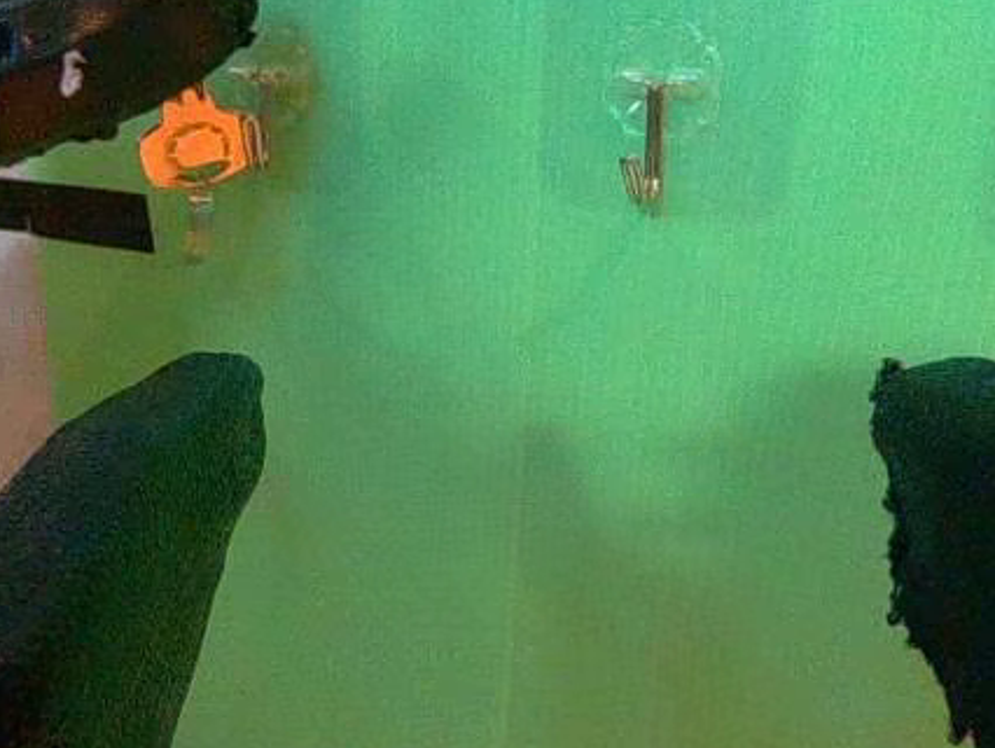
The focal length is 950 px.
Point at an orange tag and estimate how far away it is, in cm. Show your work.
Position in the image: (202, 143)
Edges: (142, 160), (251, 117)
Apparent size = √((251 − 142)² + (160 − 117)²) = 117 px
Physical size ≈ 2.8 cm
Depth = focal length × physical size / apparent size = 950 × 2.8 / 117 = 22.7 cm
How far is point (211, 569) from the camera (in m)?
0.09
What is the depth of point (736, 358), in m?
0.22
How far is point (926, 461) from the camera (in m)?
0.09
